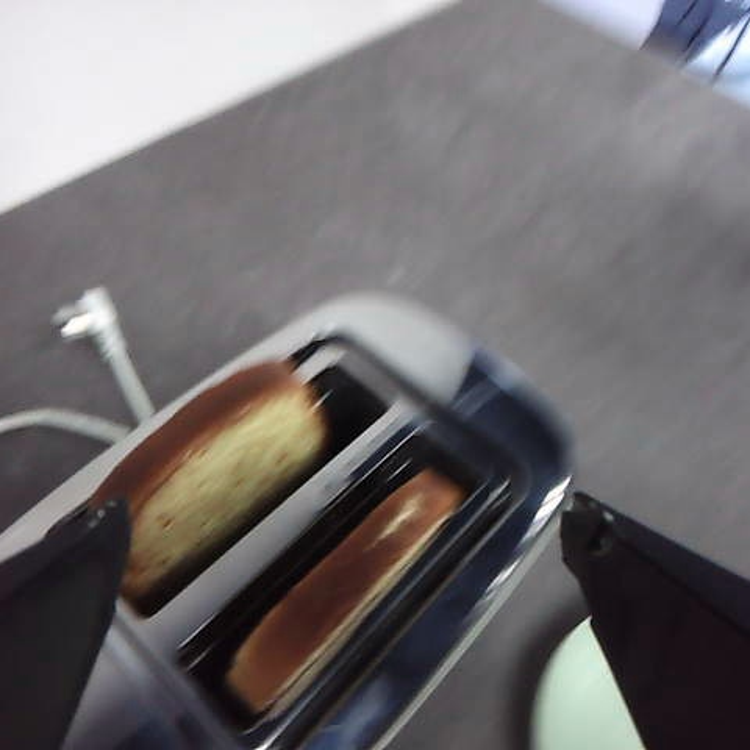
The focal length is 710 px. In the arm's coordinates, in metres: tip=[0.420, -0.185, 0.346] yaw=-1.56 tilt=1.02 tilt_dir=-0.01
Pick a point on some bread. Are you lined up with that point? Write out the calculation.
Bread: pixel (322, 610)
Where the gripper would land if it went straight down: (332, 712)
Error right in the image ≈ -0.005 m
Error up in the image ≈ 0.029 m
Image right, in the arm's axes = (cos(yaw), sin(yaw)) = (cos(-1.56), sin(-1.56)) = (0.011, -1.000)
Image up, in the arm's axes = (-sin(yaw), cos(yaw)) = (1.000, 0.011)
Move = error right × image right + error up × image up = -0.005 × (0.011, -1.000) + 0.029 × (1.000, 0.011) = (0.029, 0.005) m
Target = tip + move = (0.420, -0.185) + (0.029, 0.005) = (0.449, -0.180) m
Length of the move = √(0.029² + 0.005²) = 0.029 m
Lined up (within 0.02 m)? 0.029 ≥ 0.02, so no
